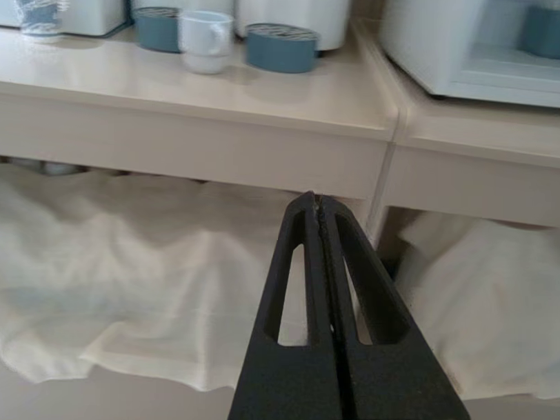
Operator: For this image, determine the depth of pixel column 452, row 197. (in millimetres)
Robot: about 607 mm
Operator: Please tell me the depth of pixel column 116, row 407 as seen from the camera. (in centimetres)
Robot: about 90.3 cm
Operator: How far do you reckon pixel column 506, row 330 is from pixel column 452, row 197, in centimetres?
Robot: about 37.9 cm
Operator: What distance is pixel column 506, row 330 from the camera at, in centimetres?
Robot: about 82.8 cm
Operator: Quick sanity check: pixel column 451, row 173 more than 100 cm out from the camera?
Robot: nope
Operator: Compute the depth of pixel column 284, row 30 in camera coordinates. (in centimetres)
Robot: about 76.0 cm
